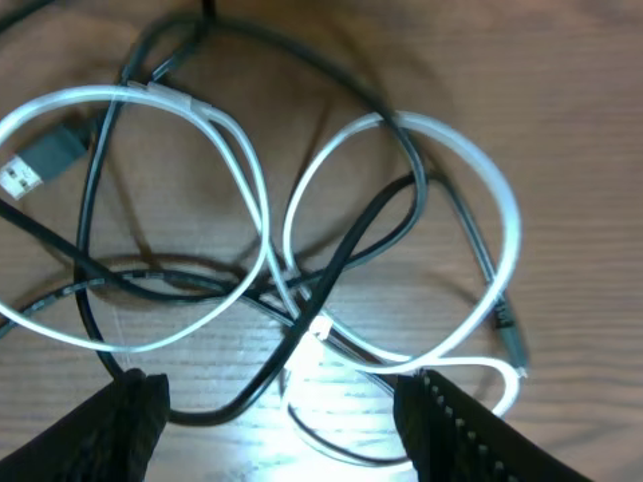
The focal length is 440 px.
Camera-to-spot at pixel 347,105 range, in cm? Digits only.
17.5
depth of the spot at pixel 367,355
[cm] Digits only.
19.8
I'd like to know how much farther the spot at pixel 615,326 is than the spot at pixel 290,213 from where the camera is. [cm] Digits only.
2.8
Give the depth of the spot at pixel 107,193 relative to the camera. [cm] Digits only.
17.0
